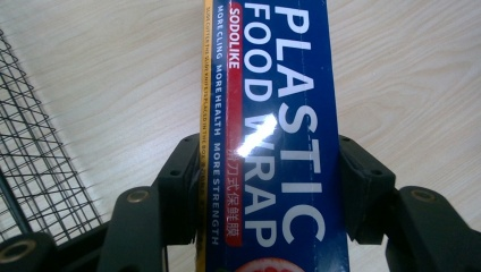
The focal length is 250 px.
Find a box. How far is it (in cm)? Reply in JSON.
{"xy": [272, 224], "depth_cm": 7.9}
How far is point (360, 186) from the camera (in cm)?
7.4
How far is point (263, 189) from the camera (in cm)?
8.2
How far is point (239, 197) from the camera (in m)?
0.081
